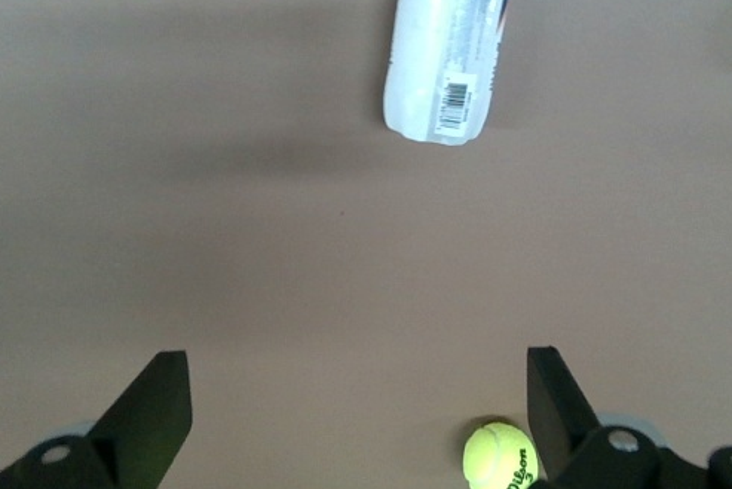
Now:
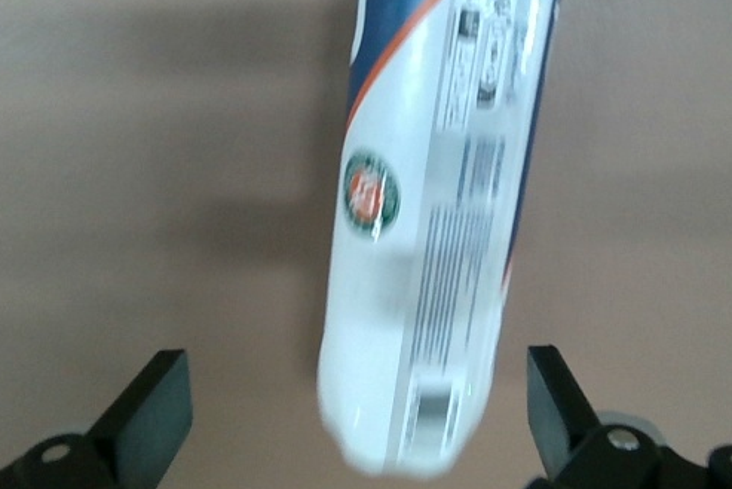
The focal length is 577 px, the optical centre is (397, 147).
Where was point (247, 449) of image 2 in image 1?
[330, 174]
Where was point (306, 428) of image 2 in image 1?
[369, 159]
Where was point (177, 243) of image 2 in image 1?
[292, 27]
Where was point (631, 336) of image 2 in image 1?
[580, 96]
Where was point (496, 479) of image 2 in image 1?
[492, 197]
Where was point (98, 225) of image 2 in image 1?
[242, 14]
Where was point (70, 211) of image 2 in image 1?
[225, 5]
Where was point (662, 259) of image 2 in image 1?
[600, 42]
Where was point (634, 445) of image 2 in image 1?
on the gripper
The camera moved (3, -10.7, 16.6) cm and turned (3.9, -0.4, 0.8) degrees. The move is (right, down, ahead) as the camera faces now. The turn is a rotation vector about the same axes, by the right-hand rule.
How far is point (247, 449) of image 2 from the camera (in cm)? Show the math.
Same point in image 1: (330, 174)
Lens distortion: small
Without the rotation = (330, 174) rotated by (-3.9, 0.4, -0.8) degrees = (334, 214)
Shift in y = 214 - 449 = -235 px
Pixels from centre = 214 - 147 = 67 px
Depth = (focal length · move down - pixels from centre · move ahead) / shift = (577 · (-10.7) - 67 · 16.6) / (-235) = (-6173.9 - 1112.2) / (-235) = -7286.1 / (-235) = 31.0 cm
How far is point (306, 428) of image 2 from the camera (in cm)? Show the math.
Same point in image 1: (369, 159)
Lens distortion: small
Without the rotation = (369, 159) rotated by (-3.9, 0.4, -0.8) degrees = (373, 199)
Shift in y = 199 - 428 = -229 px
Pixels from centre = 199 - 147 = 52 px
Depth = (focal length · move down - pixels from centre · move ahead) / shift = (577 · (-10.7) - 52 · 16.6) / (-229) = (-6173.9 - 863.2) / (-229) = -7037.1 / (-229) = 30.7 cm
